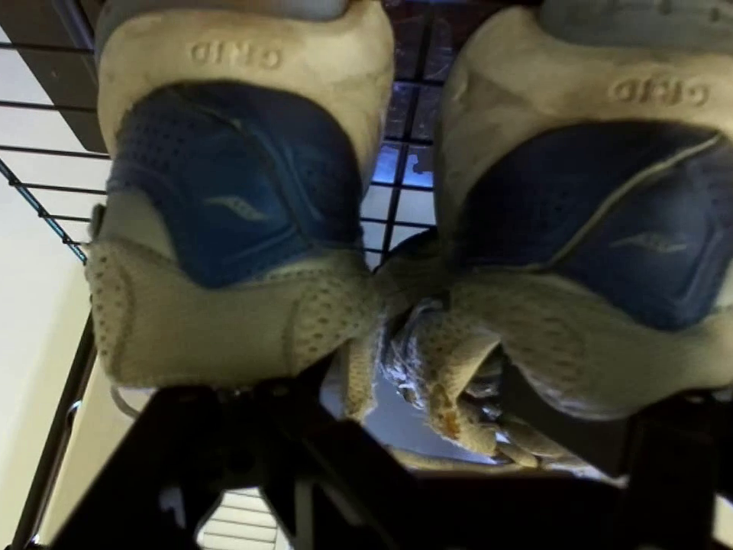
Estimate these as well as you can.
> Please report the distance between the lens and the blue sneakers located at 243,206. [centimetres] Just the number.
12.2
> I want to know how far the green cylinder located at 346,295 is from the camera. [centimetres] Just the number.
Green cylinder not visible
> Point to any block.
Can't see any block
